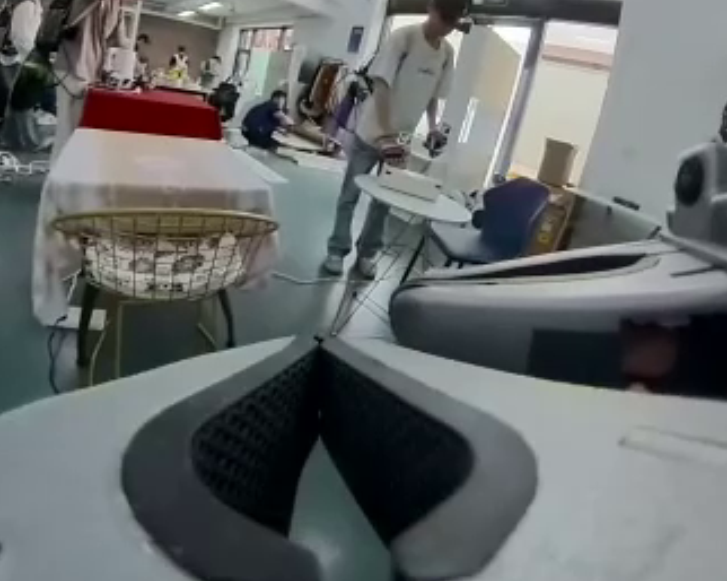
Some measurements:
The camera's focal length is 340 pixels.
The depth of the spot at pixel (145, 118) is 4.5 feet.
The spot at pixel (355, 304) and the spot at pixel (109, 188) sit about 4.3 feet from each other.
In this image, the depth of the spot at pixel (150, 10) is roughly 12.4 feet.
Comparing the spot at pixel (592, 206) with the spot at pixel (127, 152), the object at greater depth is the spot at pixel (592, 206).
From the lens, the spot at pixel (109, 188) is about 2.2 feet away.
